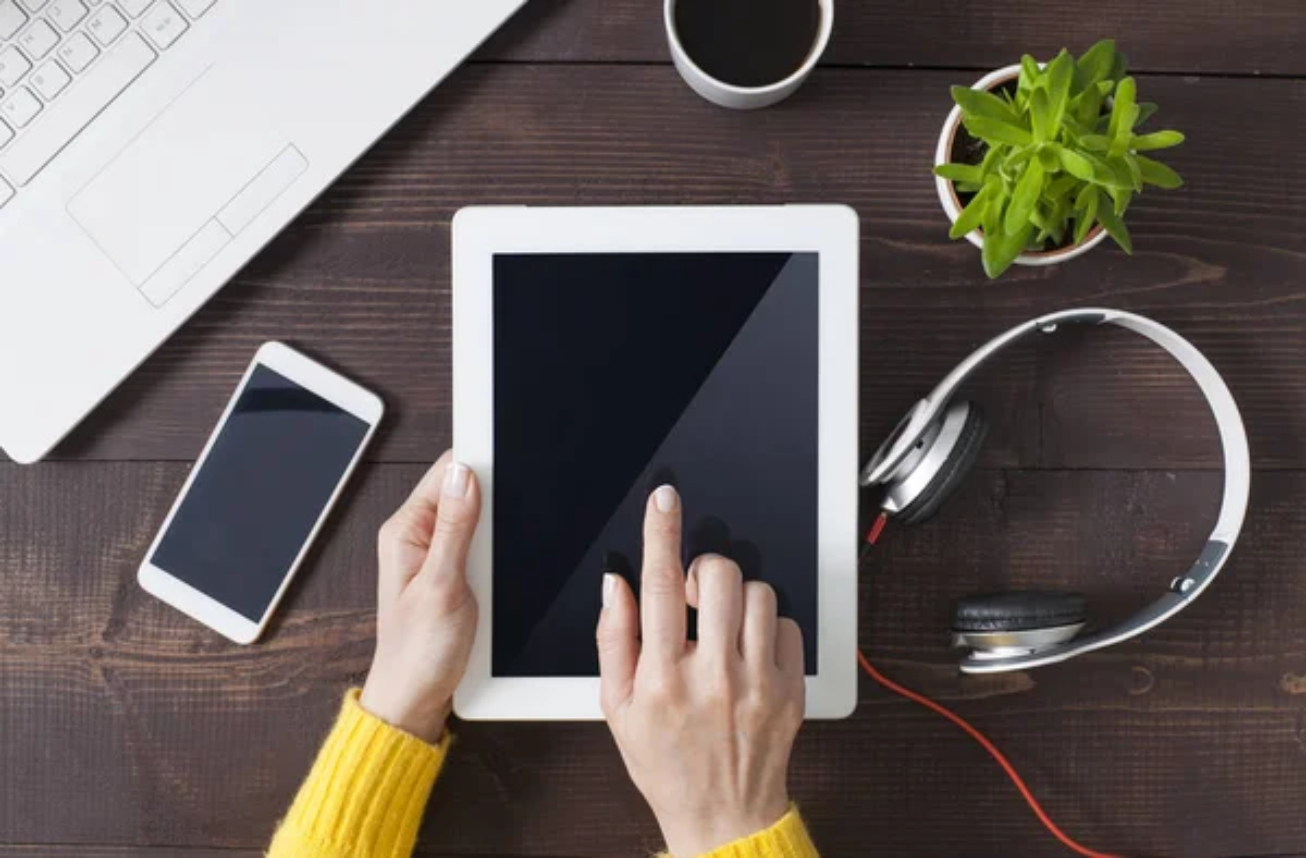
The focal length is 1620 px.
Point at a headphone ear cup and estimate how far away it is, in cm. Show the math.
Location: (1019, 613)
Endpoints: (954, 617), (1087, 606)
Span in pixels = sqrt((1087 - 954)**2 + (617 - 606)**2) = 133 px
Actual span ~ 6.1 cm
Distance from the camera = focal length * actual span / span in pixels = 1620 * 6.1 / 133 = 74.3 cm
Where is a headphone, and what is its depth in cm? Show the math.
Location: (956, 449)
Endpoints: (886, 515), (1248, 467)
Span in pixels = sqrt((1248 - 886)**2 + (515 - 467)**2) = 365 px
Actual span ~ 16.8 cm
Distance from the camera = focal length * actual span / span in pixels = 1620 * 16.8 / 365 = 74.6 cm
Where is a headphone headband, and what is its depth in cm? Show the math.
Location: (1228, 447)
Endpoints: (932, 395), (1237, 538)
Span in pixels = sqrt((1237 - 932)**2 + (538 - 395)**2) = 337 px
Actual span ~ 15.7 cm
Distance from the camera = focal length * actual span / span in pixels = 1620 * 15.7 / 337 = 75.5 cm
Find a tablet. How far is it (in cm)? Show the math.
Location: (654, 412)
Endpoints: (580, 717), (706, 207)
Span in pixels = sqrt((706 - 580)**2 + (717 - 207)**2) = 525 px
Actual span ~ 23.8 cm
Distance from the camera = focal length * actual span / span in pixels = 1620 * 23.8 / 525 = 73.4 cm
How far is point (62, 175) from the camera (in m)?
0.761
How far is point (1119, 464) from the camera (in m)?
0.795
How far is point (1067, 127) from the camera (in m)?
0.675
